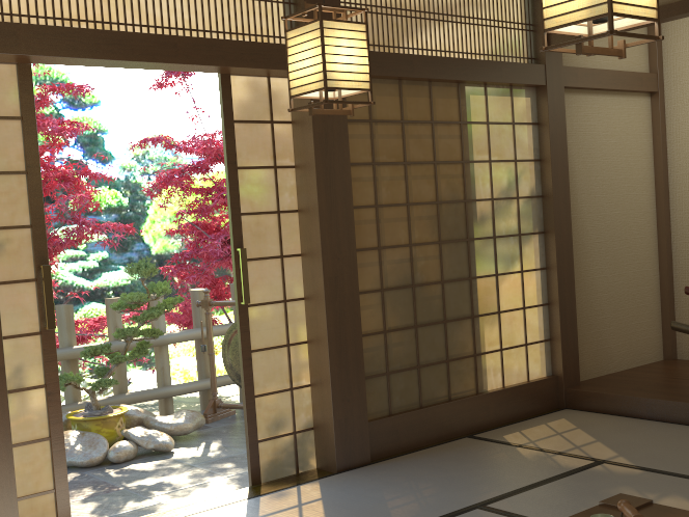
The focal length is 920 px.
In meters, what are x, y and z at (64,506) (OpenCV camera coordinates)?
(-1.33, 1.18, 4.31)

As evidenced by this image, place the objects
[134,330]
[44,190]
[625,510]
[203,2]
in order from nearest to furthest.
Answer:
[625,510] < [203,2] < [134,330] < [44,190]

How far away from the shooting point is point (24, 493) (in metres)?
4.20

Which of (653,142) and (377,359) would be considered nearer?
(377,359)

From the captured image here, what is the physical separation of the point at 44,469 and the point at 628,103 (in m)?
5.02

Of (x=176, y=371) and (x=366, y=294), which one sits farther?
(x=176, y=371)

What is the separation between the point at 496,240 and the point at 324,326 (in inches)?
62.8

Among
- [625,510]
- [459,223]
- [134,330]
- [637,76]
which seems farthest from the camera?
[637,76]

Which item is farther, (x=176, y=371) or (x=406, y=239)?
(x=176, y=371)

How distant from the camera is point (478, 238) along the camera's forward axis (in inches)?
237

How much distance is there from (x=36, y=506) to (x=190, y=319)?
4837 millimetres

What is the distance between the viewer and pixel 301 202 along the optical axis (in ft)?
17.0

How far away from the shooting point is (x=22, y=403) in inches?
165

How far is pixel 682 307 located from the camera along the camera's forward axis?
7261 mm

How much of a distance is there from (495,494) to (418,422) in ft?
3.66

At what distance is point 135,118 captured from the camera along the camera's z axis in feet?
36.5

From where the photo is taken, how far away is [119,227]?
302 inches

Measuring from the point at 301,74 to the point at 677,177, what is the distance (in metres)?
4.72

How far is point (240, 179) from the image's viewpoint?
498 cm

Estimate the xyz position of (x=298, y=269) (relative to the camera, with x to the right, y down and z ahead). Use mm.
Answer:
(-263, 62, 5223)

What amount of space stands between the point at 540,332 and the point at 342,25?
3.63 m

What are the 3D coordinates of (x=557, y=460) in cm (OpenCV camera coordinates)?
(117, 111, 508)

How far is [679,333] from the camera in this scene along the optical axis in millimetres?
7296
